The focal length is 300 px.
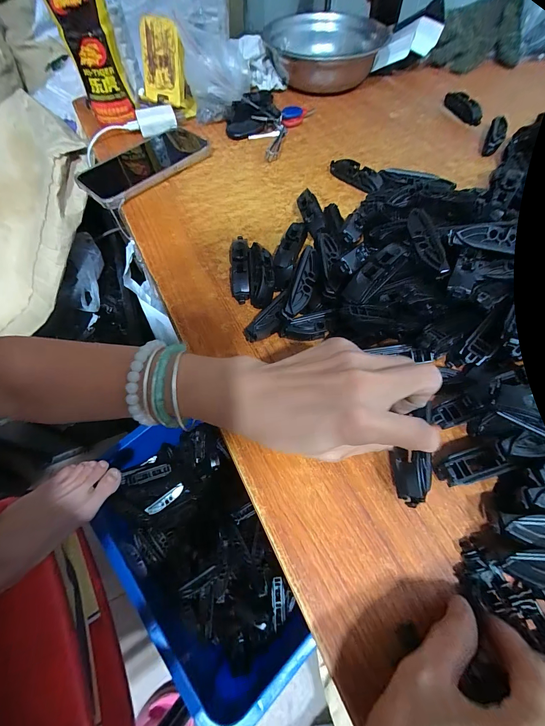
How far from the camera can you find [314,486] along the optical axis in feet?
0.685

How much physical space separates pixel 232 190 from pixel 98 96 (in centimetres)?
25.3

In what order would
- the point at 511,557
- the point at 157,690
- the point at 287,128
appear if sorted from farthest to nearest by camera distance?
the point at 157,690 > the point at 287,128 > the point at 511,557

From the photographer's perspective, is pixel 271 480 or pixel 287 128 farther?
pixel 287 128

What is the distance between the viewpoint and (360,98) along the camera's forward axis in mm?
491

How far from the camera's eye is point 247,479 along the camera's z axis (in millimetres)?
213

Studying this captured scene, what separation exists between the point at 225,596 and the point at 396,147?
715mm

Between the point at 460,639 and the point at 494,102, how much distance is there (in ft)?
2.422

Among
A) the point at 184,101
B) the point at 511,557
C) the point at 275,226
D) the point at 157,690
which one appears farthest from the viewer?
the point at 157,690

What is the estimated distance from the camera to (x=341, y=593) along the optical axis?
0.179 m

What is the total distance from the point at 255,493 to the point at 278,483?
0.66 inches

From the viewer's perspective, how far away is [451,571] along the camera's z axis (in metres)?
0.183

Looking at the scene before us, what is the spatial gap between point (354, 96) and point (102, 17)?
1.208ft

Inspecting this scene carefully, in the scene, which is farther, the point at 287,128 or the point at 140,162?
the point at 140,162

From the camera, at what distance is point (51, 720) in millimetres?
285

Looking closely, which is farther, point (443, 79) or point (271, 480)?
point (443, 79)

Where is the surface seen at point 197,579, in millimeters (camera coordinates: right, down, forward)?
(-117, 337, 467)

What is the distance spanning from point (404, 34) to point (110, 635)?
1017 mm

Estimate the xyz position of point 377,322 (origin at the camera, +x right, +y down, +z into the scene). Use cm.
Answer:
(7.9, -3.1, 22.7)

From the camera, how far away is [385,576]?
0.598ft

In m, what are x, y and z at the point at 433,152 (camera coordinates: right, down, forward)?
(0.217, -0.283, 0.404)

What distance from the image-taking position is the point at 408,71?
513 millimetres

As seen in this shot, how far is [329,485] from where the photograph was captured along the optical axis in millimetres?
209
